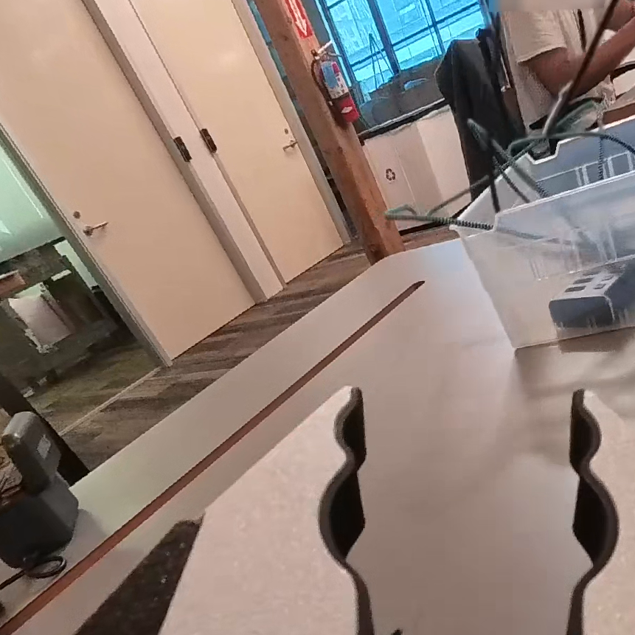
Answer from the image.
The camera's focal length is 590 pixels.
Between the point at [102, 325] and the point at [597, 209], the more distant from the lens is the point at [102, 325].
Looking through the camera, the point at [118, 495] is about 536 mm away.
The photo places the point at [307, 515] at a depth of 92 mm.
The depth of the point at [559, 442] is 303 mm.
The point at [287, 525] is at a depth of 90 mm.
